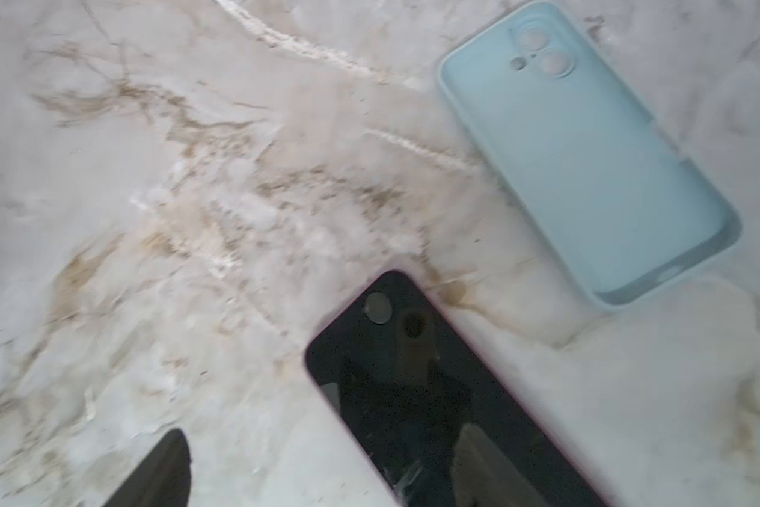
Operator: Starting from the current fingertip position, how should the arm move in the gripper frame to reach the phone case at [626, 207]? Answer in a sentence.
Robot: To bring the fingertips to the phone case at [626, 207], the gripper must move 15.1 cm to the right, 0.2 cm up and 11.7 cm forward.
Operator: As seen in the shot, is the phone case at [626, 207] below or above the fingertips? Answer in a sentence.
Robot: In the shot, the phone case at [626, 207] is above the fingertips.
